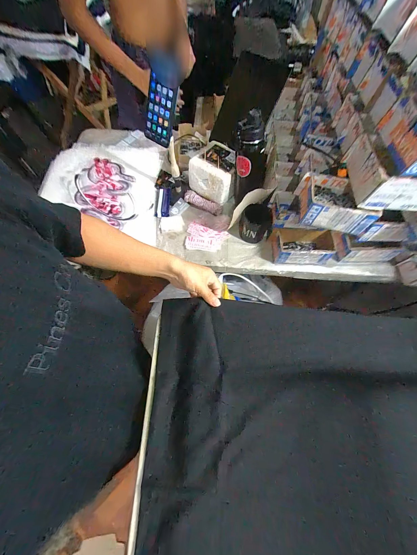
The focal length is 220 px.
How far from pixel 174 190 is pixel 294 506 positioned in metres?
0.838

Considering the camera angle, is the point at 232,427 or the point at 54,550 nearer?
the point at 232,427

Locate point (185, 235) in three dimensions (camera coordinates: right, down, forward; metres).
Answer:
(-0.073, -0.136, 0.731)

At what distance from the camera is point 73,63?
5.270 ft

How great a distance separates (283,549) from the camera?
1.082 feet

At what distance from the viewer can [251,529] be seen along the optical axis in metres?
0.344

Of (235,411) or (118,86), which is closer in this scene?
(235,411)

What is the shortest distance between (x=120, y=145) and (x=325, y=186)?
78.4 centimetres

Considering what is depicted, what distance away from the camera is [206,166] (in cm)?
67.8

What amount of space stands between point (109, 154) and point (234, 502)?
1063 millimetres

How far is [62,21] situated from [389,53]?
191.4 cm

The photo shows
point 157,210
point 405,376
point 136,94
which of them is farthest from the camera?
point 136,94

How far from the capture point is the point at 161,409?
16.69 inches

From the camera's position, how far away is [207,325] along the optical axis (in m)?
0.479

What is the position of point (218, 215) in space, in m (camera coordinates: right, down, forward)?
(0.033, -0.209, 0.755)

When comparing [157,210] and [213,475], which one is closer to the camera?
[213,475]

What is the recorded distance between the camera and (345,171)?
522 millimetres

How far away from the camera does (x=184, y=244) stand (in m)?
0.712

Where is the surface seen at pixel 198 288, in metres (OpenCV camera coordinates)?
(-0.021, 0.023, 0.460)

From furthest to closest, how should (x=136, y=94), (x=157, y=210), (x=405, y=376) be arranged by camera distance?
(x=136, y=94), (x=157, y=210), (x=405, y=376)

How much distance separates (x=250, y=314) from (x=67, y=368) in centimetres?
36.2

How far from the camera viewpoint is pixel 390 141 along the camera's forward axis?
1.405 ft

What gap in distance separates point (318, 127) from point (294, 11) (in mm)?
1677
